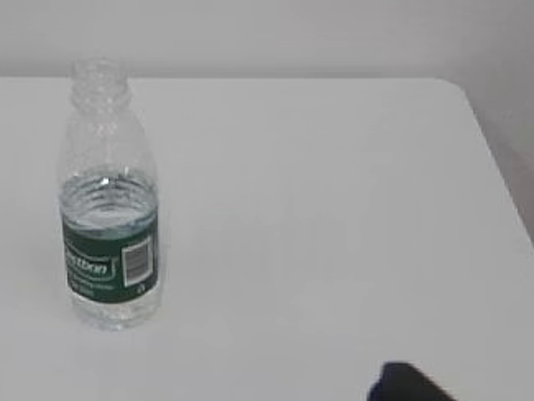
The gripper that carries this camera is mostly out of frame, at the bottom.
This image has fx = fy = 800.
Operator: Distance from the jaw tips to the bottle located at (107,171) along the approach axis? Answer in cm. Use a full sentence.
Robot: The bottle located at (107,171) lies ahead of the gripper tips, along the gripper axis, by 33.5 cm.
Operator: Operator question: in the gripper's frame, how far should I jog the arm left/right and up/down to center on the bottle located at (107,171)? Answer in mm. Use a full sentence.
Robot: The alignment correction needed for the bottle located at (107,171) in the gripper's frame is 28 mm to the left and 90 mm down.
